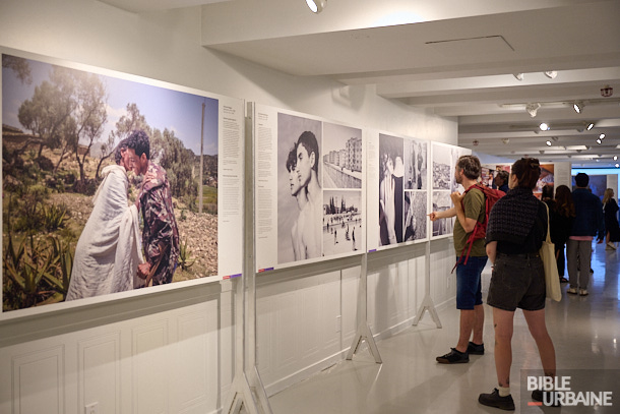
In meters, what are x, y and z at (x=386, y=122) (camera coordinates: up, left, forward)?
(1.03, -0.94, 7.46)

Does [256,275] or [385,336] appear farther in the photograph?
[385,336]

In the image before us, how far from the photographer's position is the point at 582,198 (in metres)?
10.2

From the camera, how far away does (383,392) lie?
17.0ft

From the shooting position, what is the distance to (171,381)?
405 centimetres

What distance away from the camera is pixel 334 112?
6238mm

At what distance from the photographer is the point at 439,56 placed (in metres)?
4.84

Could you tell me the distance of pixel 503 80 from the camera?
6723mm

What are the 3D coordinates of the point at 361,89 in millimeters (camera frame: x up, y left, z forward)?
(1310, -570, 6801)

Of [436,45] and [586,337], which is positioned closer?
[436,45]

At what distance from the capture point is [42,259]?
3051mm

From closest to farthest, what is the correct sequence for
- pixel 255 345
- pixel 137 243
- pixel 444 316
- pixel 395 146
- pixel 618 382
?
pixel 137 243, pixel 255 345, pixel 618 382, pixel 395 146, pixel 444 316

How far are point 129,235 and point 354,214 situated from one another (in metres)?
2.85

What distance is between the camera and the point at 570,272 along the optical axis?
33.7 feet

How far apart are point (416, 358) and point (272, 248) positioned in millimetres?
2363

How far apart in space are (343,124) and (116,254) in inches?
114

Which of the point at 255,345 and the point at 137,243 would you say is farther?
the point at 255,345

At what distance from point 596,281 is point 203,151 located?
10092 mm

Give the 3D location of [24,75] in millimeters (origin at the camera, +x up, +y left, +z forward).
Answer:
(630, 1371, 2943)

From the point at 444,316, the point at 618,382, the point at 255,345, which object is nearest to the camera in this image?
the point at 255,345

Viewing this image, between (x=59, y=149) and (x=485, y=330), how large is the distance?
19.0 feet

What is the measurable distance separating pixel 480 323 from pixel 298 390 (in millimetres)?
2138

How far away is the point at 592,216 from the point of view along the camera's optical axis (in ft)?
32.7
